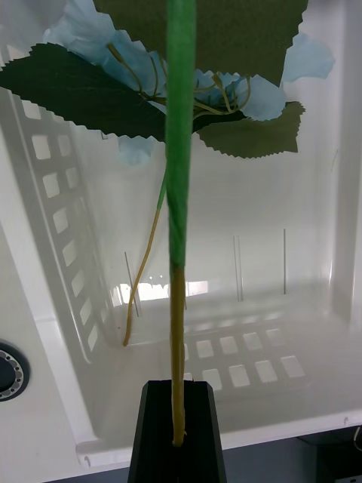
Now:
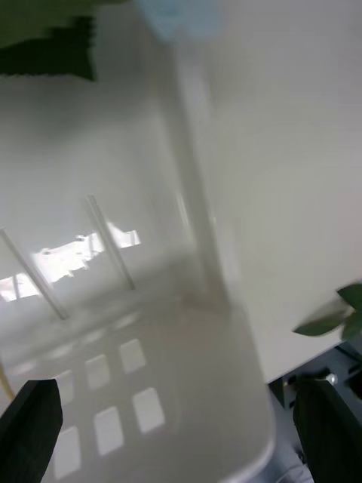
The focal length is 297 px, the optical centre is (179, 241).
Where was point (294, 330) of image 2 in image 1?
out of view
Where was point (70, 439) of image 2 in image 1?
[240, 370]
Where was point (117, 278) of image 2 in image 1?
[280, 283]
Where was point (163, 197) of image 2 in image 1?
[323, 240]
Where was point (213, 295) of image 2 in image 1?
[337, 314]
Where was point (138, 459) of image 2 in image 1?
[289, 389]
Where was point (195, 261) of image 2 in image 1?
[329, 287]
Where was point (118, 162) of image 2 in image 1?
[306, 214]
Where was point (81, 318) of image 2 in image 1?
[249, 304]
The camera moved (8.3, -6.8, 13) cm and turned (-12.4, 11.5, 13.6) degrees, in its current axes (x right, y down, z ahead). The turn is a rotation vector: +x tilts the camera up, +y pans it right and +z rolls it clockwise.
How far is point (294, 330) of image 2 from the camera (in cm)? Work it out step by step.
In image 1: out of view, so can't triangulate
Depth by eye ≈ 31.7 cm
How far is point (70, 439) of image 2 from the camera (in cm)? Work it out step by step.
In image 1: (240, 370)
Lens distortion: small
Corrected for the turn = (240, 370) rotated by (12.4, -11.5, -13.6) degrees = (197, 288)
Shift in y = 288 - 439 = -151 px
Pixels from centre = 288 - 241 = 47 px
Depth = (focal length × move down - pixels from centre × move ahead) / shift = (297 × (-6.8) - 47 × 13) / (-151) = (-2019.6 - 611) / (-151) = -2630.6 / (-151) = 17.4 cm
